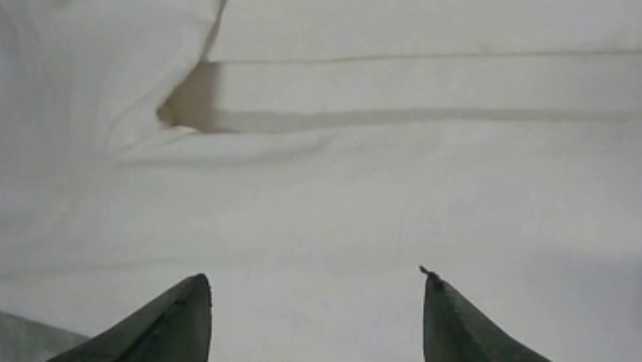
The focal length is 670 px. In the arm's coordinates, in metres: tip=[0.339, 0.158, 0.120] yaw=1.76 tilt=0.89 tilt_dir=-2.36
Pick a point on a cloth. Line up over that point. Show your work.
Cloth: pixel (569, 115)
Spot straight below the gripper: (496, 221)
Gap right in the image ≈ 0.023 m
Gap up in the image ≈ 0.037 m
Image right, in the arm's axes = (cos(yaw), sin(yaw)) = (cos(1.76), sin(1.76)) = (-0.188, 0.982)
Image up, in the arm's axes = (-sin(yaw), cos(yaw)) = (-0.982, -0.188)
Move = gap right × image right + gap up × image up = 0.023 × (-0.188, 0.982) + 0.037 × (-0.982, -0.188) = (-0.041, 0.016) m
Target = tip + move = (0.339, 0.158) + (-0.041, 0.016) = (0.298, 0.174) m
Distance to move = √((-0.041)² + 0.016²) = 0.044 m
Lined up to begin with (within 0.02 m)? 0.044 ≥ 0.02, so no
